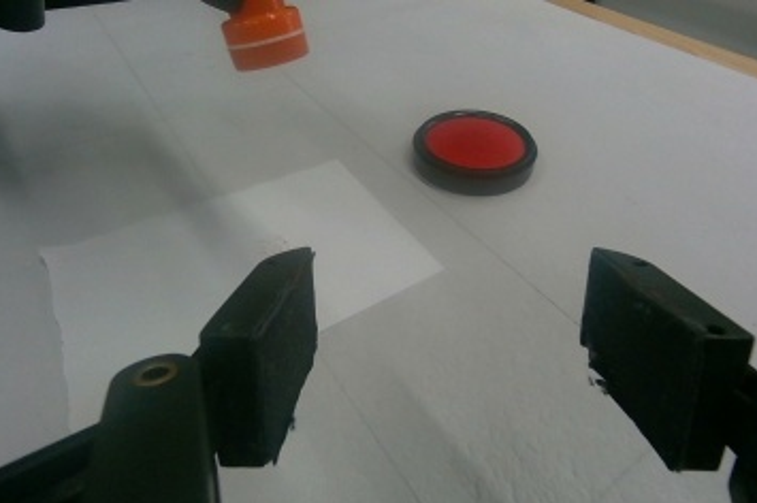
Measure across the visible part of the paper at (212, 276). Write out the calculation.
Physical size ≈ 14.6 cm
Opposite edges: (62, 339), (381, 206)
Size in pixels = √((381 − 62)² + (339 − 206)²) = 346 px
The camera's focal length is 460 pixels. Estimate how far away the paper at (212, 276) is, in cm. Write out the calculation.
Distance from the camera = focal length × physical size / size in pixels = 460 × 14.6 / 346 = 19.4 cm
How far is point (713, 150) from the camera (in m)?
0.279
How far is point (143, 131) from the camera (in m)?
0.282
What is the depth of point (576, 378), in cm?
16.9
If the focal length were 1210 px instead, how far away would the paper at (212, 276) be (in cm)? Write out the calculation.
Distance from the camera = focal length × physical size / size in pixels = 1210 × 14.6 / 346 = 51.1 cm
